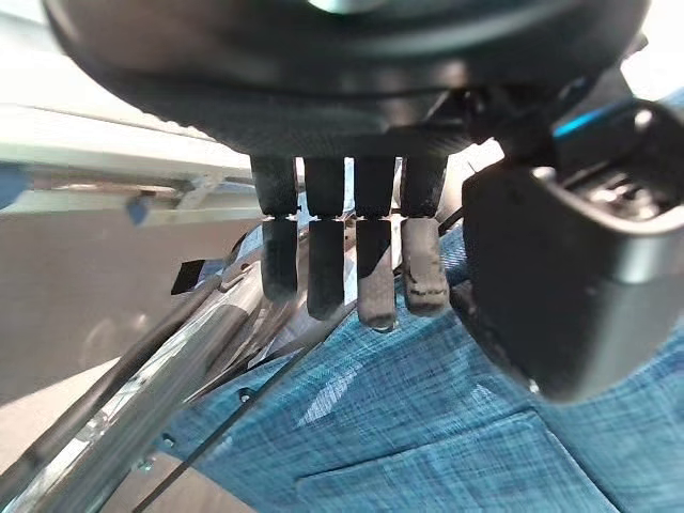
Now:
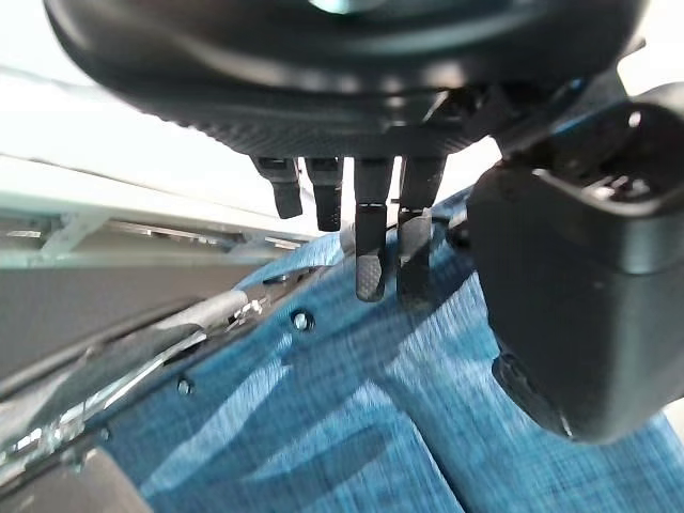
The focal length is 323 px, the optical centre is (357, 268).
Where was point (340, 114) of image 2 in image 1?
on the gripper
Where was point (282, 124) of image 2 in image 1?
on the gripper
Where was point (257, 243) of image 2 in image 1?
hidden
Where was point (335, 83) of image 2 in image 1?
moved
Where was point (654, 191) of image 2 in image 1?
on the gripper
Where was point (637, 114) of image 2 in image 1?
on the gripper
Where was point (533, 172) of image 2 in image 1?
on the gripper
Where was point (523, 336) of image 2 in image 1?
on the gripper
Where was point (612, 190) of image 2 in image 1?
on the gripper
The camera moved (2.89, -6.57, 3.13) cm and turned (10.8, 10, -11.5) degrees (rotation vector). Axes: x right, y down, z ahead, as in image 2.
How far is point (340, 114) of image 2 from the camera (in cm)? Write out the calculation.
Same point in image 1: it moves with the camera, so can't triangulate
Depth ~ 6.1 cm
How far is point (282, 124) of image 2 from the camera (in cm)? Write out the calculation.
Same point in image 1: it moves with the camera, so can't triangulate
Depth ~ 6.3 cm
